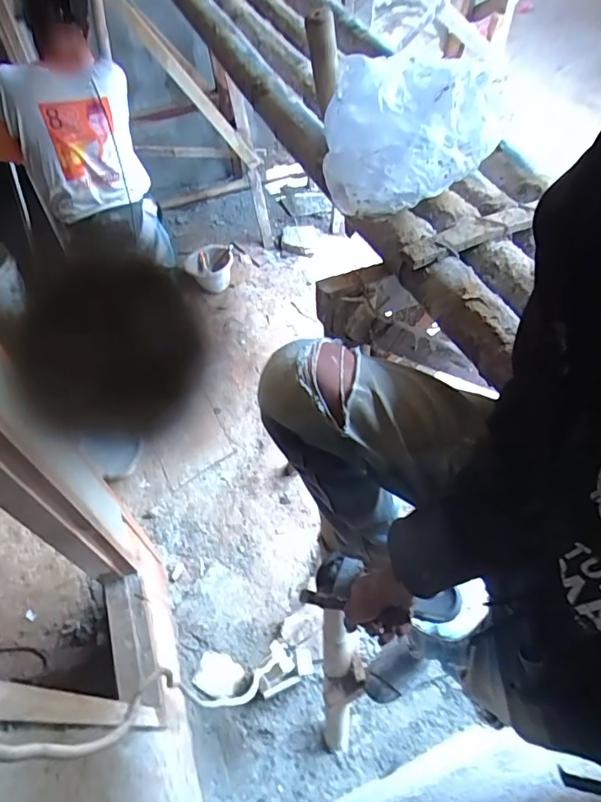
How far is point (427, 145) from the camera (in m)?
0.52
